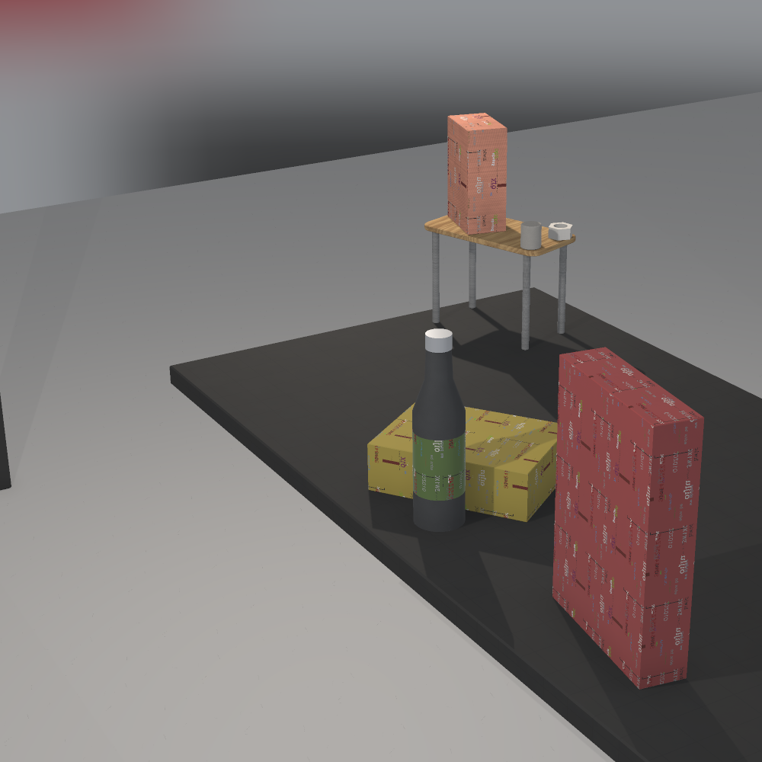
the bottle near (439, 441)/the surface at (683, 477) closer to camera = surface at (683, 477)
depth margin the cylinder near (530, 235) over the box near (492, 462) (centimetres) = 42
closer: the nut near (560, 231) or the surface at (637, 656) = surface at (637, 656)
the surface at (686, 293) behind the surface at (750, 665) (depth) (centimetres) = 351
the surface at (599, 427) distance from viewpoint (centimetres) = 149
the surface at (81, 582) range from camera (centimetres) = 340
point-to-point distance the bottle near (439, 441)–the nut near (560, 231) (centimetres) = 63
the surface at (593, 459) depth from viewpoint (centimetres) = 151
